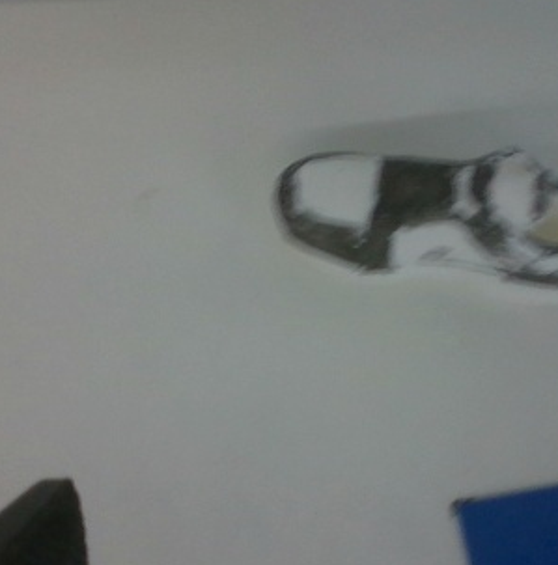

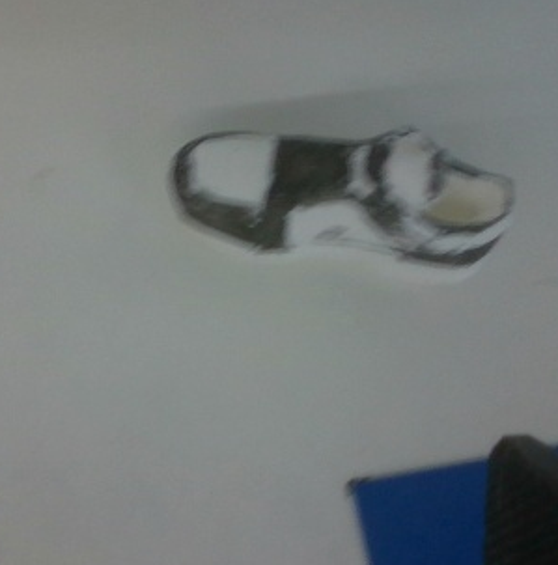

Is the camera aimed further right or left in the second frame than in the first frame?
right
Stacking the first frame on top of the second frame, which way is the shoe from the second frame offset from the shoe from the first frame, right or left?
left
